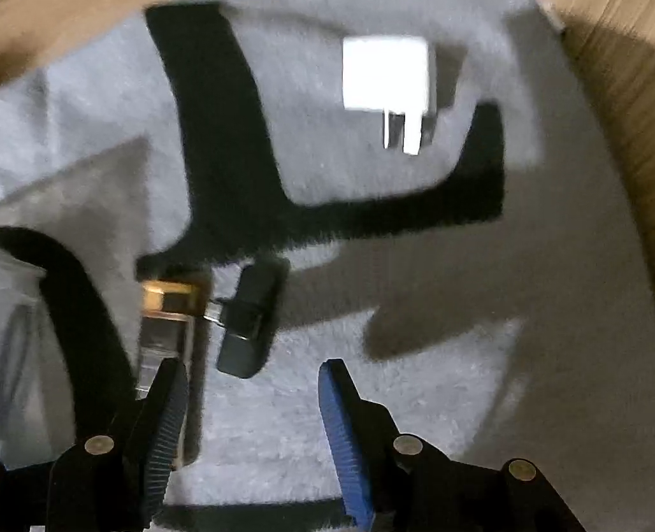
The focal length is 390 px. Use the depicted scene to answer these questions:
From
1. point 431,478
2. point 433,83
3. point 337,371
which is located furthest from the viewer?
point 433,83

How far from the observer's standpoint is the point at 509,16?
0.530 ft

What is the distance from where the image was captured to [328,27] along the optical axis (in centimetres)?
17.0

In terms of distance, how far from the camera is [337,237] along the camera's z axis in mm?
155

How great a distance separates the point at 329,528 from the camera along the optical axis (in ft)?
0.430

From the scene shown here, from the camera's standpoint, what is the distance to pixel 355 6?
6.84 inches

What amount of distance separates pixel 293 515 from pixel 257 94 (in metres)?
0.184

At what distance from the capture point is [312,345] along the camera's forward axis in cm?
14.7

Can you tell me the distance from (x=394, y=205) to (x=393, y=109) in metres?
0.038

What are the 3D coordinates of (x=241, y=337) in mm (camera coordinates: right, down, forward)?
(-33, 28, 147)

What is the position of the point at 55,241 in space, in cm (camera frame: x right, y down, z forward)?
(-13.7, -1.3, 16.4)

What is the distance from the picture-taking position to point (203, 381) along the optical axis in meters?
0.147

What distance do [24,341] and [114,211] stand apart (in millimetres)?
83

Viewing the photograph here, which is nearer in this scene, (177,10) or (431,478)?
(431,478)

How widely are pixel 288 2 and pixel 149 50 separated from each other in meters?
0.078

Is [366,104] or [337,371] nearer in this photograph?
[337,371]

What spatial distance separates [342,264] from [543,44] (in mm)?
159

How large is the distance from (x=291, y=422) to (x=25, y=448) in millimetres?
144

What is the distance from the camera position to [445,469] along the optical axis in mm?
70

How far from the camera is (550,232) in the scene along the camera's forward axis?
0.150 metres

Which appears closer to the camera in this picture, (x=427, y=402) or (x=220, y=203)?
(x=427, y=402)

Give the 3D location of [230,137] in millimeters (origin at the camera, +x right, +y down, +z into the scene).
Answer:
(-42, -59, 167)

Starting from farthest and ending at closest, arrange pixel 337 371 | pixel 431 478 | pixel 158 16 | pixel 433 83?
pixel 158 16
pixel 433 83
pixel 337 371
pixel 431 478
